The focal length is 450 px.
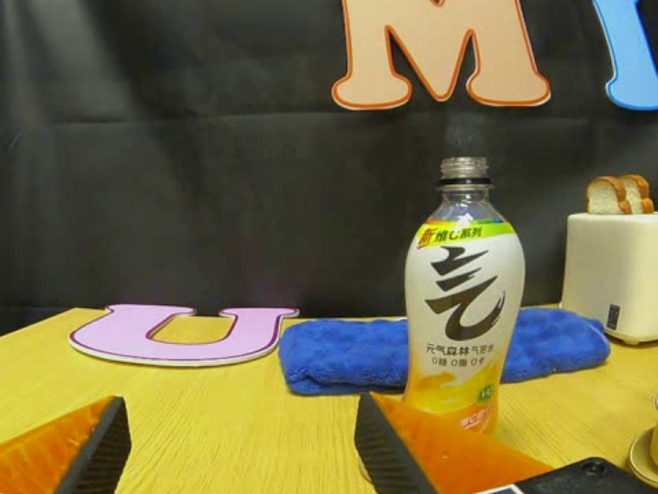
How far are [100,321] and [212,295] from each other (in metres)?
0.217

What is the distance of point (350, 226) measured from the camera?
752mm

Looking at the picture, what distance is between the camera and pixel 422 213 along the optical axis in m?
0.742

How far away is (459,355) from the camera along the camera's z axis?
0.252m

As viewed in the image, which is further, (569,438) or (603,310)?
(603,310)

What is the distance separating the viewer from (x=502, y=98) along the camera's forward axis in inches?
27.13

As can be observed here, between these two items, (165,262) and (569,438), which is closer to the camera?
(569,438)

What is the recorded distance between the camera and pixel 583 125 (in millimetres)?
692

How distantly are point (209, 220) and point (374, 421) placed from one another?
677 mm

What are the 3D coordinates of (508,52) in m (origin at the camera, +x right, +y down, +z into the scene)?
(0.338, -0.374, 0.671)

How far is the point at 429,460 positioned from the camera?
0.106 metres

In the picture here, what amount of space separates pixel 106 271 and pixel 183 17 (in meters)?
0.590

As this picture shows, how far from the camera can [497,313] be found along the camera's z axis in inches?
9.62

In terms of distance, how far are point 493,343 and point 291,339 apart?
305 millimetres

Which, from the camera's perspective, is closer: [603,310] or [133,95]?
[603,310]

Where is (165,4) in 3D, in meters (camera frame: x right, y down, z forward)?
(-0.303, -0.539, 0.699)

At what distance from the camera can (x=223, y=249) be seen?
2.528 feet

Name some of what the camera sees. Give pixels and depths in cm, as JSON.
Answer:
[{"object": "bottle", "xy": [467, 297], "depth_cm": 24.3}]
